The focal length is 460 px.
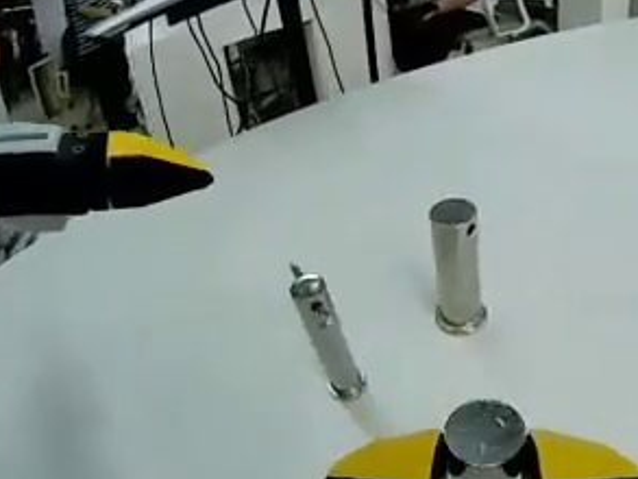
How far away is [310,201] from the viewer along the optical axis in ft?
1.12

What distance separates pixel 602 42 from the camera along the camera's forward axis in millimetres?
570

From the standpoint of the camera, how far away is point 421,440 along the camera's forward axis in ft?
0.33

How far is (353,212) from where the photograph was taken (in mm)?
315

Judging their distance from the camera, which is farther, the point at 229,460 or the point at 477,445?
the point at 229,460

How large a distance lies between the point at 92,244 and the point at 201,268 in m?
0.14

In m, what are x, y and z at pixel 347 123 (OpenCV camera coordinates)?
(0.025, -0.114, 0.446)

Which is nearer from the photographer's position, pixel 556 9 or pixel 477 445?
pixel 477 445

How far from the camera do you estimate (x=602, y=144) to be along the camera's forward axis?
1.046 feet

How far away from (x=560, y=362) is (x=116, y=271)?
303 mm

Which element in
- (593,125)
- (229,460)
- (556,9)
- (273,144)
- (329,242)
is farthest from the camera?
(556,9)

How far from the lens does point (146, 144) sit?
0.579 feet

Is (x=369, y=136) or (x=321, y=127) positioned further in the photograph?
(x=321, y=127)

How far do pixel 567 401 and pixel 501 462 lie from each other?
0.09 metres

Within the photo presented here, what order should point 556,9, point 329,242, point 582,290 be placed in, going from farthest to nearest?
1. point 556,9
2. point 329,242
3. point 582,290

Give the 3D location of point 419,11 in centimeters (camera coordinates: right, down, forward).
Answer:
(42.1, -108.6, 197.4)

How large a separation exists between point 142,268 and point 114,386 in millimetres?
105

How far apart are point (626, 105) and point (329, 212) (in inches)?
12.58

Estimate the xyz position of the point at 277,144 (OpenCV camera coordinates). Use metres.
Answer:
(-0.042, -0.089, 0.438)

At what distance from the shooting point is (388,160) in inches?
14.42

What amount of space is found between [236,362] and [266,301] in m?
0.04

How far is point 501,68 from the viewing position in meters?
0.51

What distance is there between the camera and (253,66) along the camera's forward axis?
7.626 feet
